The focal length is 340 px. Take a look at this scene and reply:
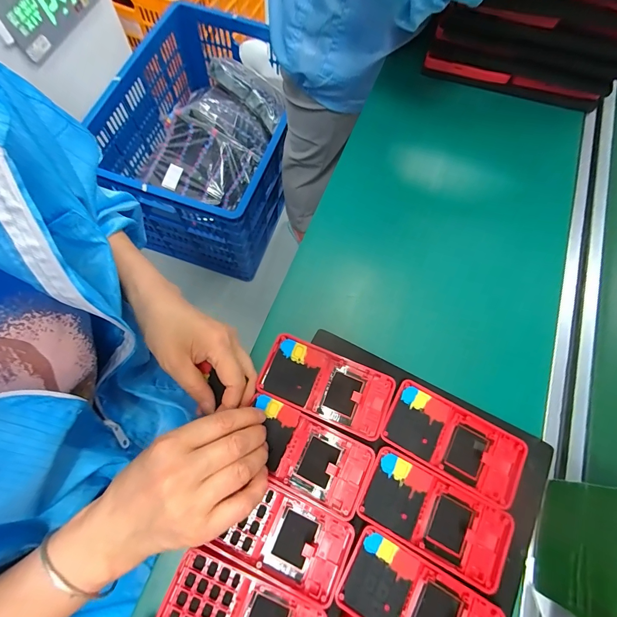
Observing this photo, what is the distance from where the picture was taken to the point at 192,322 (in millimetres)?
298

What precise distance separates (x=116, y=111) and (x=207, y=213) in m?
0.55

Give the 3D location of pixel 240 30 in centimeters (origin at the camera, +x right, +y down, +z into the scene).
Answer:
(-21.7, -89.1, 108.0)

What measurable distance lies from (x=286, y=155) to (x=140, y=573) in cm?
85.0

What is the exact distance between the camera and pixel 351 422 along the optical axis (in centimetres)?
31.4

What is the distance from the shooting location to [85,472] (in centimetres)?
28.3

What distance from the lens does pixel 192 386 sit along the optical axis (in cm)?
29.6

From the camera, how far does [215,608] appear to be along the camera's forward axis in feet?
0.87

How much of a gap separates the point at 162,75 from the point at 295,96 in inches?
30.97

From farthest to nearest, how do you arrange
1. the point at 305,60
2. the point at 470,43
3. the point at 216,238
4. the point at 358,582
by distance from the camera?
1. the point at 216,238
2. the point at 305,60
3. the point at 470,43
4. the point at 358,582

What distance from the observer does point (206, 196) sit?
3.170 feet

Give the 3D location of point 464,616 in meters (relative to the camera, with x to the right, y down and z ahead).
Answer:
(0.124, 0.245, 0.268)

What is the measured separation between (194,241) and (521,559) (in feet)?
3.26

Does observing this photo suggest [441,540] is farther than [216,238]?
No

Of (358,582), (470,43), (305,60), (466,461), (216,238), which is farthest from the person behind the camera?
(216,238)

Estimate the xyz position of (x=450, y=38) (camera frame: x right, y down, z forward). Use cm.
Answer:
(19.7, -37.5, 46.7)

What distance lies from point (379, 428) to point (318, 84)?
1.876ft

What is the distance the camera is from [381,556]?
276 millimetres

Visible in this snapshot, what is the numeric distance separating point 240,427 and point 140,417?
16.1 centimetres

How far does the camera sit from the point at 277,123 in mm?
1046

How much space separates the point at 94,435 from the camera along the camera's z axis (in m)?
0.31

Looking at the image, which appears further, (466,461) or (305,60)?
(305,60)

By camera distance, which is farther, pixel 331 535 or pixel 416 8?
pixel 416 8
